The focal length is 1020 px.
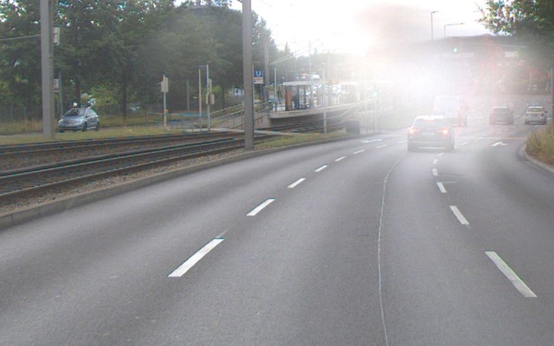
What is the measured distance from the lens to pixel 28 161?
28.2 metres

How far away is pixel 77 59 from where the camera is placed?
7793 cm

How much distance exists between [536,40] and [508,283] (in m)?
27.1

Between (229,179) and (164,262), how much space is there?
12987 mm

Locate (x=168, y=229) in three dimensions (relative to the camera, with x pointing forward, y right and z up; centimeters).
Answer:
(1375, -142, -70)

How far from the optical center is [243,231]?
13.5 m

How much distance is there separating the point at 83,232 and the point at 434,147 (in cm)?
2819

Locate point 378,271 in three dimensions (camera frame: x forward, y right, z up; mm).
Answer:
(10080, 1004, -923)

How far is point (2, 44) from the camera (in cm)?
6885

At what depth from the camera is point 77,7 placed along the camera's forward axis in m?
79.3

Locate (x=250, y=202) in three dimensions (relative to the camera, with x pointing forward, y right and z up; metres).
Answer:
(17.79, -0.46, -0.48)

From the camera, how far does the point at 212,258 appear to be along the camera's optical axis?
11.0 metres

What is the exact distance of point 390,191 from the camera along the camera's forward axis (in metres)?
20.3

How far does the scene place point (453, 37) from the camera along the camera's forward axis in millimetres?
62980

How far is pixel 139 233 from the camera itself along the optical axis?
43.3ft
